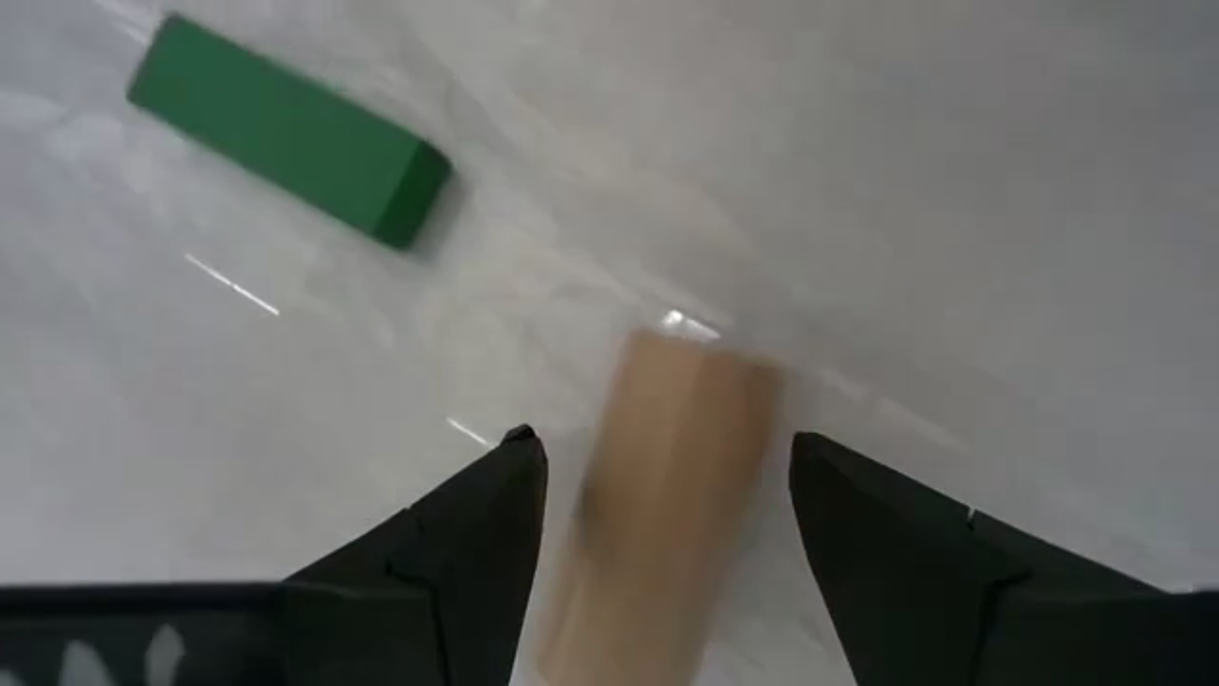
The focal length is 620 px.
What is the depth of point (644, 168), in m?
0.150
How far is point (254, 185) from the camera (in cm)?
16.4
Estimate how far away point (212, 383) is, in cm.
16.1
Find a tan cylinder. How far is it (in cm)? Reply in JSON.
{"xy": [658, 498], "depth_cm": 11.9}
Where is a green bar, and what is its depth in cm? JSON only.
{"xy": [292, 130], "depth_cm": 14.2}
